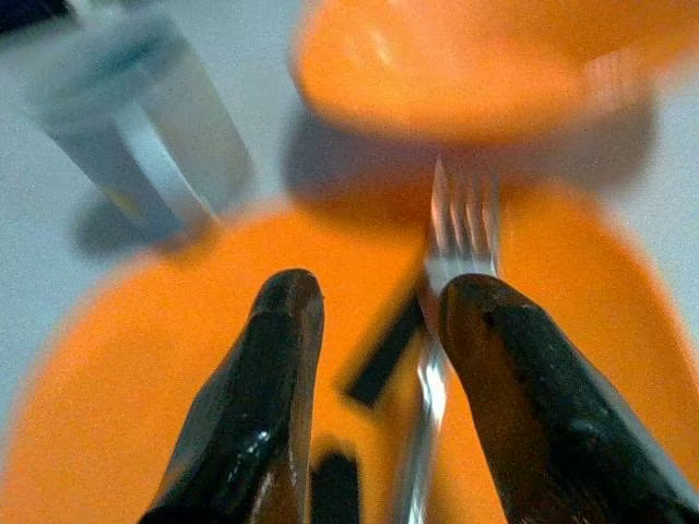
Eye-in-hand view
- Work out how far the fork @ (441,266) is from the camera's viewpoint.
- 15.8 centimetres
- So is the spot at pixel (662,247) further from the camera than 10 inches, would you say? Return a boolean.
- False
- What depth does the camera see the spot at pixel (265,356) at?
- 6.6 centimetres
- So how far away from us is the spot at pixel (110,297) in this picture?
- 18.2 centimetres
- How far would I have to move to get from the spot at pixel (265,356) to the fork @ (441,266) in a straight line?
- 10.3 centimetres
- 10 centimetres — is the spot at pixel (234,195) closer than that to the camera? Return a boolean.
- False
